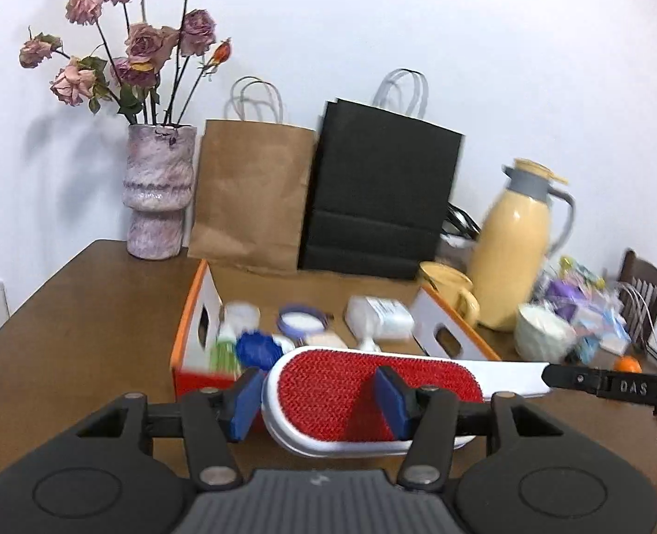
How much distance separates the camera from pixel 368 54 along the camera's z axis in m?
0.595

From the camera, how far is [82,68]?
35.4 centimetres

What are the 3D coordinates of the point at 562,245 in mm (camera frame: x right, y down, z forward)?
(679, -73, 841)

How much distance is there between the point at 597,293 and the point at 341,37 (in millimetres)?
879

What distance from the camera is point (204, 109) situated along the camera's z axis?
0.586 metres

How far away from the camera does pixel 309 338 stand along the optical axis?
0.385 m

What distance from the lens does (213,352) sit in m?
0.333

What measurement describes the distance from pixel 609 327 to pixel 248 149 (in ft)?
2.838

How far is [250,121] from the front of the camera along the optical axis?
1.884 ft

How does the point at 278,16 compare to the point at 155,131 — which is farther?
the point at 278,16

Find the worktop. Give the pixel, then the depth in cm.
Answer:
(71, 341), 31.7 cm

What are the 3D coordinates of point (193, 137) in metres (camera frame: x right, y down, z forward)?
(-0.231, -0.227, 0.542)

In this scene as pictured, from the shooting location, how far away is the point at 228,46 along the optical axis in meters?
0.377

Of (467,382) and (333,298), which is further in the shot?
(333,298)

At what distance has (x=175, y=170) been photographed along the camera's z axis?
0.525 metres

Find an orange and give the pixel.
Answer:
(627, 365)

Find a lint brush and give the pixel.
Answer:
[369, 397]

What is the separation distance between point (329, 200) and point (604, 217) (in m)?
0.907

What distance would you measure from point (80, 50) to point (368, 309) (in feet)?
2.487

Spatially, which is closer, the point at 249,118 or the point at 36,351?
the point at 36,351

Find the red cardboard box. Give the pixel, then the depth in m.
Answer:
[197, 304], 0.344 m
